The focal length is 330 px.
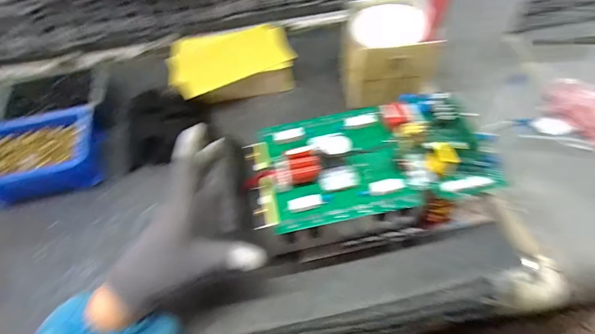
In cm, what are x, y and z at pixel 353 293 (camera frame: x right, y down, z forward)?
(6.2, 13.8, 36.6)

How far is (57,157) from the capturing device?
16.59 inches

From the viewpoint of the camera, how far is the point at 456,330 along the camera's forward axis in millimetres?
811

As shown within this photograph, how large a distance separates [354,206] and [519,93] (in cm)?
38.0

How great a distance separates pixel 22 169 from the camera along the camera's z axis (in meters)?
0.418

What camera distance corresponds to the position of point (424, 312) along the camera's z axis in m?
0.354

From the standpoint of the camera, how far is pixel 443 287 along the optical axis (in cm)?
35.5

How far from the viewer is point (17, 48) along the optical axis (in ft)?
1.984

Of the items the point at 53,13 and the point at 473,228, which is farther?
the point at 53,13

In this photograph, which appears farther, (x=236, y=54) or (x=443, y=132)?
(x=236, y=54)

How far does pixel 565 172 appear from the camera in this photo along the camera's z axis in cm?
41.4

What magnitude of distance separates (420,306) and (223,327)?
0.680 feet

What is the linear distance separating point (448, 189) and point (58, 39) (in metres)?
0.694

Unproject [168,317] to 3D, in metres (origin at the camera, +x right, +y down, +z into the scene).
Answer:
(-0.117, 0.137, 0.305)

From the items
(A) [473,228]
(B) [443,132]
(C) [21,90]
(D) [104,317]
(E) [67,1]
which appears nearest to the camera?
(D) [104,317]

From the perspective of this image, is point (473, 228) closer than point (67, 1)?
Yes

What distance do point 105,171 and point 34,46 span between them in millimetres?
364

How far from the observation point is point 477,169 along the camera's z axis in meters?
0.323

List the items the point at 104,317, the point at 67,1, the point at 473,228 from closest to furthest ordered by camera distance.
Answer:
1. the point at 104,317
2. the point at 473,228
3. the point at 67,1

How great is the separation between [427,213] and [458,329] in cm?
60.8

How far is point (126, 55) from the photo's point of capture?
57.9 centimetres

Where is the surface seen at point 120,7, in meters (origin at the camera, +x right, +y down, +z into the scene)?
(-0.319, -0.288, 0.594)

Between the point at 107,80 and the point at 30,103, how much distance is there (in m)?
0.120
